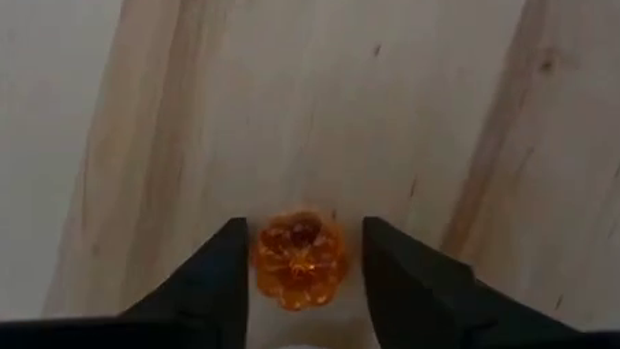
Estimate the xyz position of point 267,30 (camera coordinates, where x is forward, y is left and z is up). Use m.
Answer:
(0.103, 0.010, 0.034)

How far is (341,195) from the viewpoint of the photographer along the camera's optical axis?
109mm

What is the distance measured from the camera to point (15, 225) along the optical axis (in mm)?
109

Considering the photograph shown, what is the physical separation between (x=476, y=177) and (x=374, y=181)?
0.025m

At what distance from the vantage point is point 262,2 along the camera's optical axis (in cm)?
10.3

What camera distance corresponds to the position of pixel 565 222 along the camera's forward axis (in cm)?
11.1

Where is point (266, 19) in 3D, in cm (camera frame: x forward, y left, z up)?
(10.3, 1.0, 3.6)

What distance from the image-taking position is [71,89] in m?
0.104

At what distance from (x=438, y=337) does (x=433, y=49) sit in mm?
64

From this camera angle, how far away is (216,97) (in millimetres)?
105

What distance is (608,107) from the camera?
0.107 m

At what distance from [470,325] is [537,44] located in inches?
2.83

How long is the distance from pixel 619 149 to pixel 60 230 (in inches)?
5.44

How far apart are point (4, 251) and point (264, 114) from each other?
0.076 metres

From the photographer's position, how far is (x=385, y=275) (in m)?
0.092

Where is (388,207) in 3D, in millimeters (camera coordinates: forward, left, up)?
(110, -19, -8)

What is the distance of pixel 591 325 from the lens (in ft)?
0.376

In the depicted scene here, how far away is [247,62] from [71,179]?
0.053 meters
